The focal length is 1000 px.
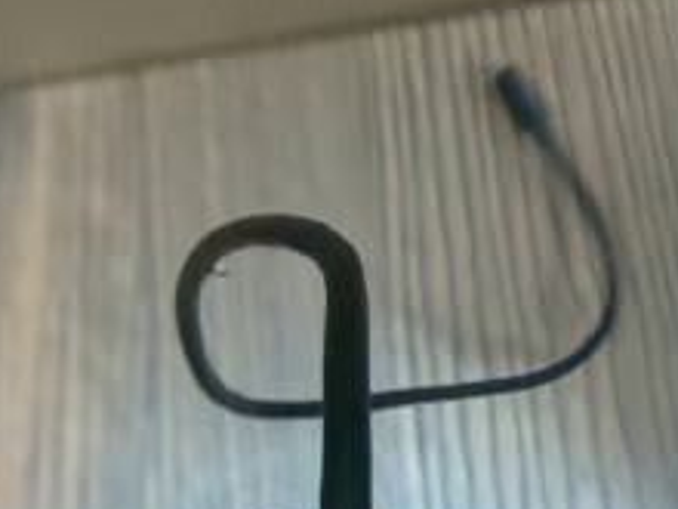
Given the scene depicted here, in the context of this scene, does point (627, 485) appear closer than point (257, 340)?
Yes

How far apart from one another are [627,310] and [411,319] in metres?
0.074

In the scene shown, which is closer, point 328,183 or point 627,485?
point 627,485

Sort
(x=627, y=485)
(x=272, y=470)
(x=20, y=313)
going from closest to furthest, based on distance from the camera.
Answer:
(x=627, y=485)
(x=272, y=470)
(x=20, y=313)

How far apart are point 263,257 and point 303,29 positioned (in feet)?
0.275

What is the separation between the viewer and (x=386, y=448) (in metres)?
0.351

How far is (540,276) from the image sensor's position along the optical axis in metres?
0.349

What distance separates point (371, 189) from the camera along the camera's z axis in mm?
364

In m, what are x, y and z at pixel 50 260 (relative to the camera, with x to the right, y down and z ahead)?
(-0.109, 0.002, 0.382)

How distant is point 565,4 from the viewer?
0.359 m

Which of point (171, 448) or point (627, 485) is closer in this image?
point (627, 485)

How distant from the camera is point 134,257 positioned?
376 millimetres

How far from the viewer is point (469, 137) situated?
1.179ft

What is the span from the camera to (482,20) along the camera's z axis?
36.4 centimetres

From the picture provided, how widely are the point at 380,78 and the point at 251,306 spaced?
96 millimetres

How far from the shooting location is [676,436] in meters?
0.334

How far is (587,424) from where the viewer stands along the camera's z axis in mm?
340

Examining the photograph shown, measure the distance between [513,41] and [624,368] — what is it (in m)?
0.123

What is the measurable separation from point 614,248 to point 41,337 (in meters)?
0.212

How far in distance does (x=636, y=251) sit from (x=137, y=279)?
7.11 inches

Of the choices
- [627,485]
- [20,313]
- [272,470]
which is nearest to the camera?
[627,485]

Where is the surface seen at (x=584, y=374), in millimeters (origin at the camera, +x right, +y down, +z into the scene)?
(84, 41, 342)

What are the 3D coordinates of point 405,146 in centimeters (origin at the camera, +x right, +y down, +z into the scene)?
(2.4, -3.9, 36.3)
